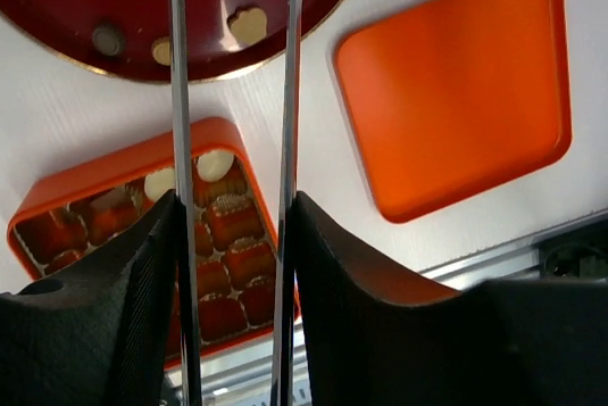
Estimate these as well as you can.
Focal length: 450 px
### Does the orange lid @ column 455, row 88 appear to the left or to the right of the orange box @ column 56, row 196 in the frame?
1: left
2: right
2

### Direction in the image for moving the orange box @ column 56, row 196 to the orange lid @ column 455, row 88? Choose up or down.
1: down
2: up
2

